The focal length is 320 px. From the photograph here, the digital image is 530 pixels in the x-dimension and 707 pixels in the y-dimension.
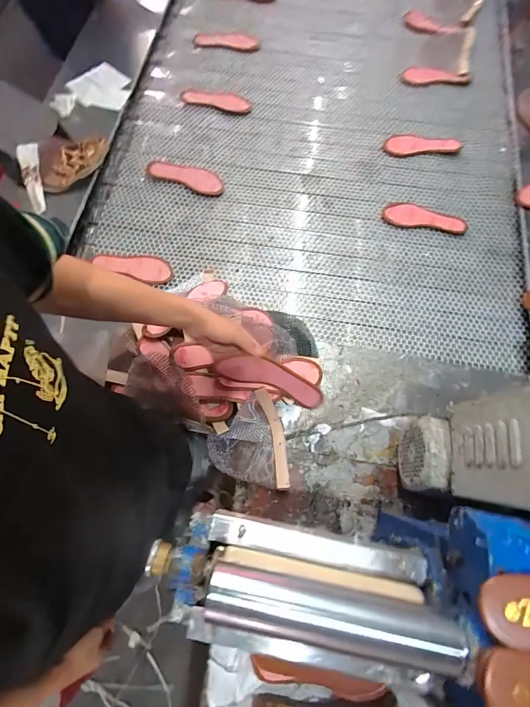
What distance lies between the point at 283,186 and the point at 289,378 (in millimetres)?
638

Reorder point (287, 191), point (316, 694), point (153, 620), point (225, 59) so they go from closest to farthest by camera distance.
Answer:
point (316, 694)
point (287, 191)
point (225, 59)
point (153, 620)

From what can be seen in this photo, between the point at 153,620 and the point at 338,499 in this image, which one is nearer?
the point at 338,499

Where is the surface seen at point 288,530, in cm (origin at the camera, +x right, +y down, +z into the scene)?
(3.0, 22.5, 40.9)

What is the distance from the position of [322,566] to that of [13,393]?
0.38 m

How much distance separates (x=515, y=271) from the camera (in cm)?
85.0

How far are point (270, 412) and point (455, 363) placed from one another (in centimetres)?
49.0

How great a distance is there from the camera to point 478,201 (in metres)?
0.92

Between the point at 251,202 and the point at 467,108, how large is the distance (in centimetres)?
74.9

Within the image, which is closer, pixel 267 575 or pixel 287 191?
pixel 267 575

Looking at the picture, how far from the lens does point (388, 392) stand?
0.73 m

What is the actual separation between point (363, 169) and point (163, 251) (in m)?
0.64

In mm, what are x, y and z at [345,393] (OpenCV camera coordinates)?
(183, 92, 732)

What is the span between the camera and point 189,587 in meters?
0.38

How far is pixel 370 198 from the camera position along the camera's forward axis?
93.8 centimetres

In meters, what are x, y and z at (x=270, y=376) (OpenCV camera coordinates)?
(0.010, 0.042, 0.595)

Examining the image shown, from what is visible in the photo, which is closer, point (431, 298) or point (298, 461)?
point (298, 461)

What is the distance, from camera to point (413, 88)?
1046 millimetres

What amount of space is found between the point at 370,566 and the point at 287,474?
25.6 centimetres

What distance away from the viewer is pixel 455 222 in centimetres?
90.0

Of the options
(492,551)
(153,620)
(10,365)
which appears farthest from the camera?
(153,620)

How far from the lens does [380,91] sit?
3.517ft

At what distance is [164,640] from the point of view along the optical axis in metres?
1.23
